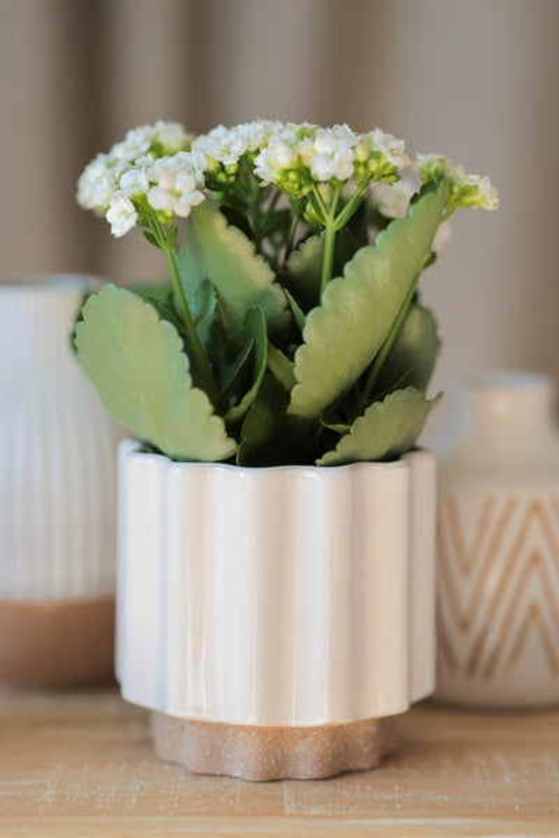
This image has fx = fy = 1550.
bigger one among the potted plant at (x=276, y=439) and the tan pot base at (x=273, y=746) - The potted plant.
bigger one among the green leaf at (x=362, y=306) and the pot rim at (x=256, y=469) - The pot rim.
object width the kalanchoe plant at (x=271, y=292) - 17 centimetres.
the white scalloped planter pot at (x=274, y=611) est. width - 12 centimetres.
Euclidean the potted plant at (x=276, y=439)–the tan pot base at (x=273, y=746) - 12 centimetres.
